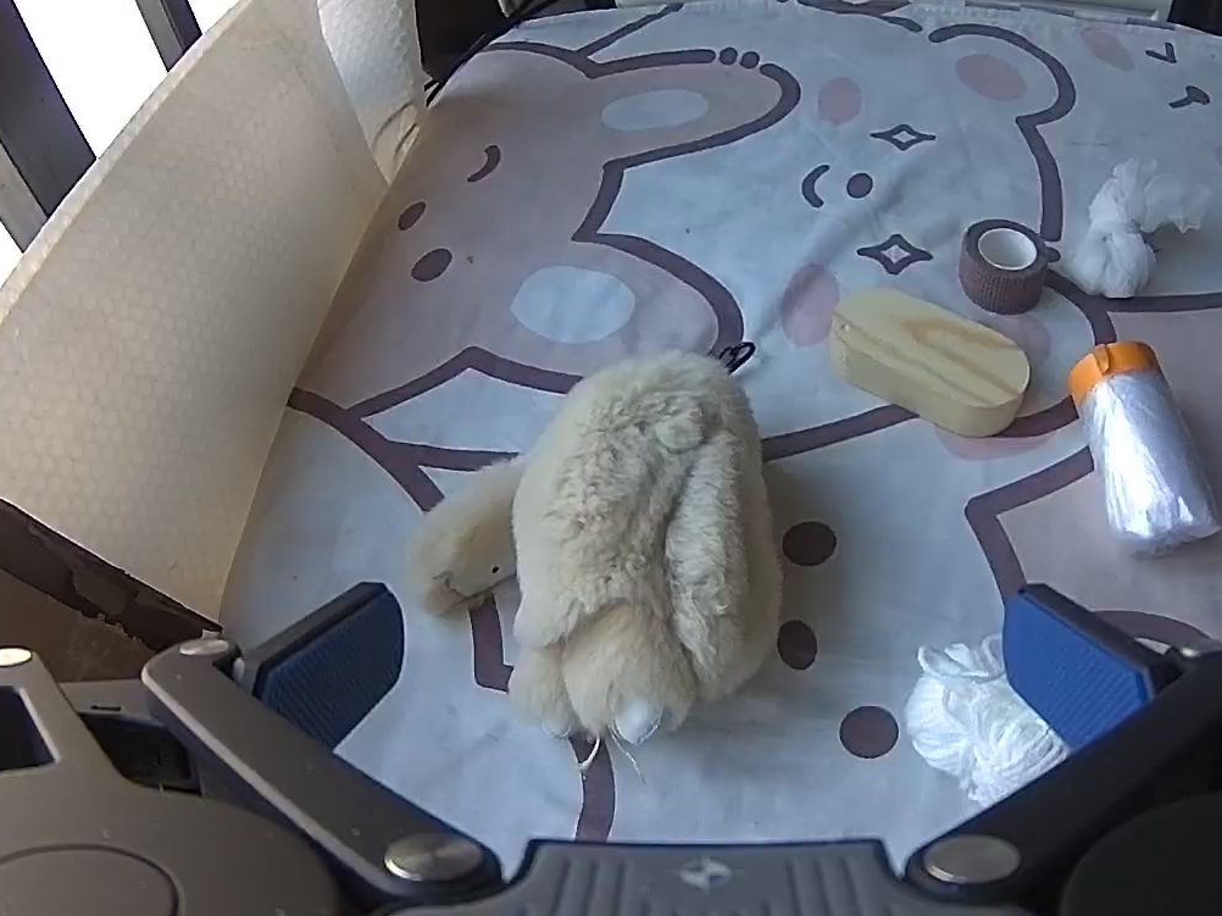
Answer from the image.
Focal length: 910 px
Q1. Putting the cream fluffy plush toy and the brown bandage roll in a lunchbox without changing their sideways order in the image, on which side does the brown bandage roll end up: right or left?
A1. Right.

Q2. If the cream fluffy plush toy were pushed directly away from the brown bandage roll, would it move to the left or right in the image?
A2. Left.

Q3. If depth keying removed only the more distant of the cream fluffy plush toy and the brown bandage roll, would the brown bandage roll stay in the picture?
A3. No.

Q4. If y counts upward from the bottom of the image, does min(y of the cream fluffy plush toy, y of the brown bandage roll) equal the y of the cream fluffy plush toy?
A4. Yes.

